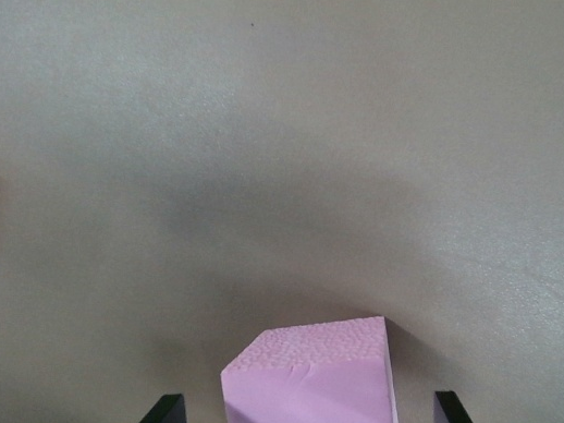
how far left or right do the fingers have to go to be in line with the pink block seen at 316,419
Right: 0.3 centimetres.
